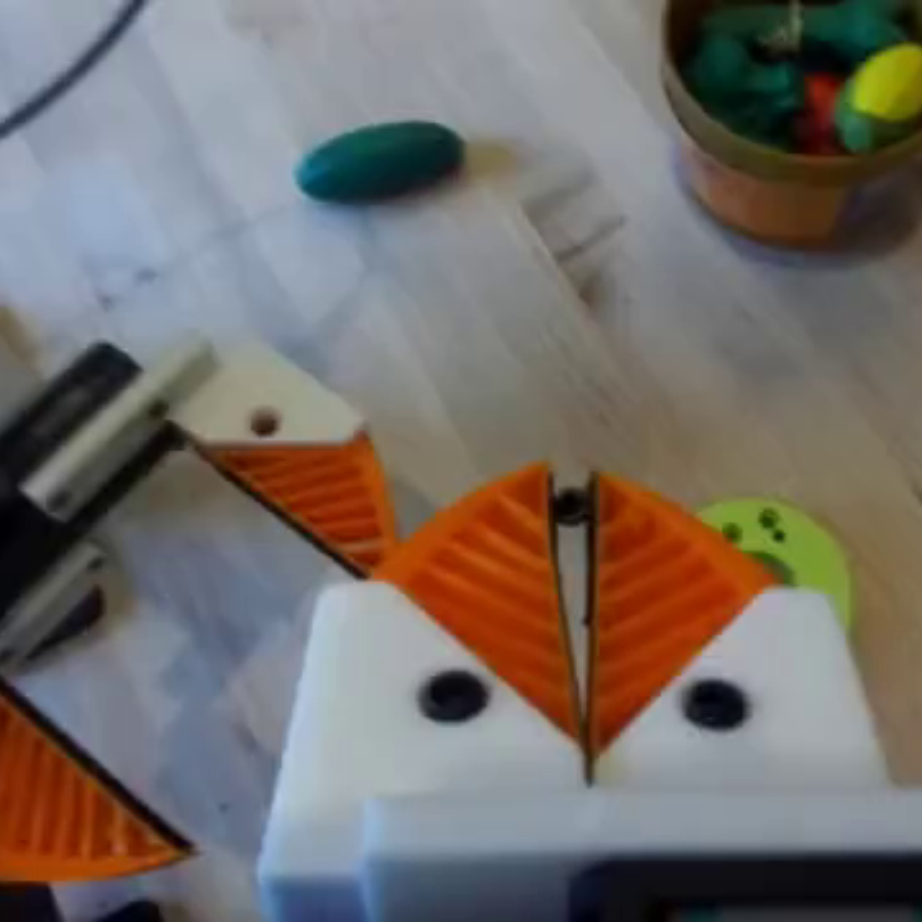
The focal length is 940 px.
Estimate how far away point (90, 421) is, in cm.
28.6
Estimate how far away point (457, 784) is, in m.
0.12
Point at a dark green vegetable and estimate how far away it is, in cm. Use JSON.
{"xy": [380, 162], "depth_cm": 49.9}
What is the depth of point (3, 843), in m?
0.26
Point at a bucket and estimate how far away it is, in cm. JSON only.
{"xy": [815, 116], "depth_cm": 44.6}
